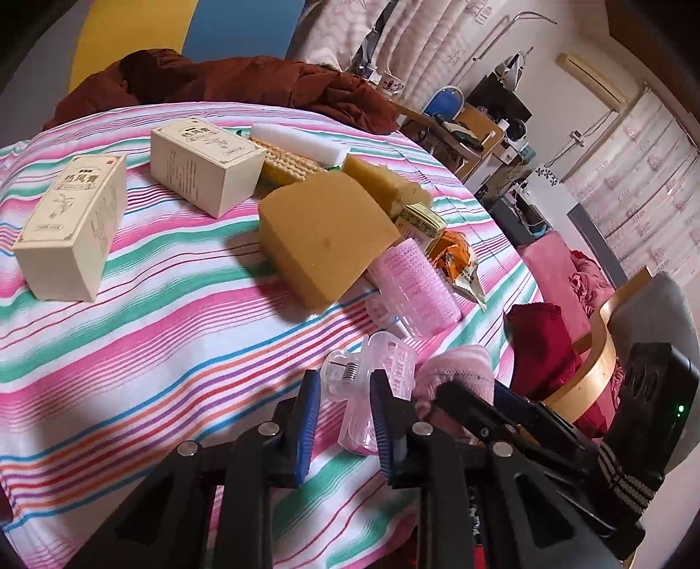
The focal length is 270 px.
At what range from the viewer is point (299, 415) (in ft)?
0.282

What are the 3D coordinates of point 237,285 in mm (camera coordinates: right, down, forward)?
(-68, -13, 163)

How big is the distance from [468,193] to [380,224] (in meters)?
0.512

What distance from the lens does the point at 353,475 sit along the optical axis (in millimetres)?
132

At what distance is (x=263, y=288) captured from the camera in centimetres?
17.3

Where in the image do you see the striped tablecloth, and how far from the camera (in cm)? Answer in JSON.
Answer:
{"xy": [145, 333], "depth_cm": 11.9}

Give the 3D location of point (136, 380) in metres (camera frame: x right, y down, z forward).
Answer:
(-0.108, 0.039, 0.106)

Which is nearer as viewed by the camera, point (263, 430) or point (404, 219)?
point (263, 430)

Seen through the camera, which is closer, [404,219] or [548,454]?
[548,454]

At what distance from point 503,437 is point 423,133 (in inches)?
70.47

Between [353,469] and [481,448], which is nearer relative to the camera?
[481,448]

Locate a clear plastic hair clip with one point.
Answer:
[385,355]

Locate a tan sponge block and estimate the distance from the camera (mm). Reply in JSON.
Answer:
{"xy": [324, 237], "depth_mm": 156}

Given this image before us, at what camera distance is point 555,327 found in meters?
0.259

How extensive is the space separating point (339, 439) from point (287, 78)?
0.538 meters

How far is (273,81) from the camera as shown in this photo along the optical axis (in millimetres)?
345

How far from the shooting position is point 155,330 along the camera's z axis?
0.123 m

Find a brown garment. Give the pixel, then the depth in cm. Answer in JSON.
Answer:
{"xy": [245, 83], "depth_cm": 33.8}

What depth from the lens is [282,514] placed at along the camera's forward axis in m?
0.102

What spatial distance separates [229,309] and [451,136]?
1.701 meters

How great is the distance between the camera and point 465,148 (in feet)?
4.370
